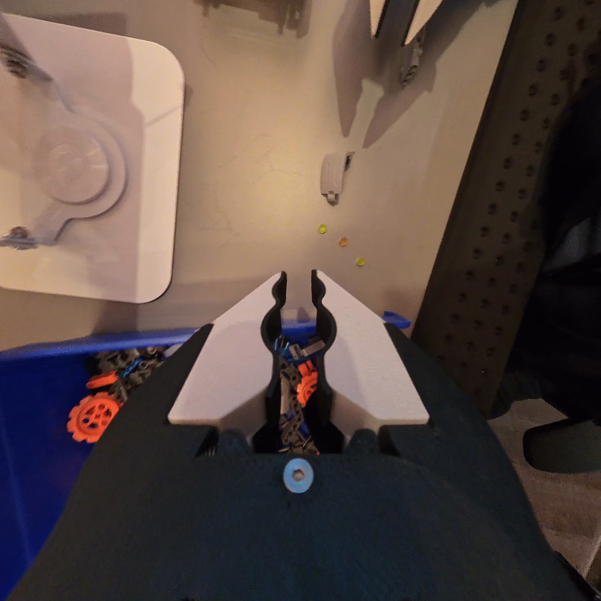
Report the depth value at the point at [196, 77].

225 mm.

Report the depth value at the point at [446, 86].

241 mm.

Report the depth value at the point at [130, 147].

224 mm.

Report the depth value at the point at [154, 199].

231 mm.

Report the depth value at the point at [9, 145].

216 mm.

